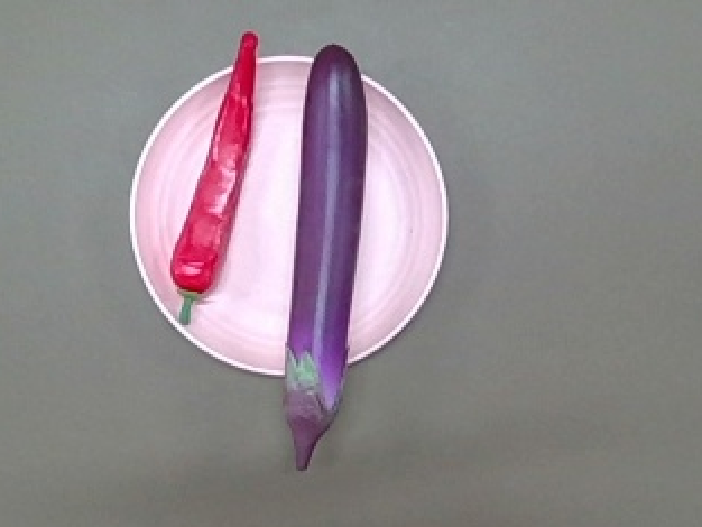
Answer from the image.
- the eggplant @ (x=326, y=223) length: 24.2cm.
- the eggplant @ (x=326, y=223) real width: 3.6cm.
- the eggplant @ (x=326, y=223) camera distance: 49.8cm.
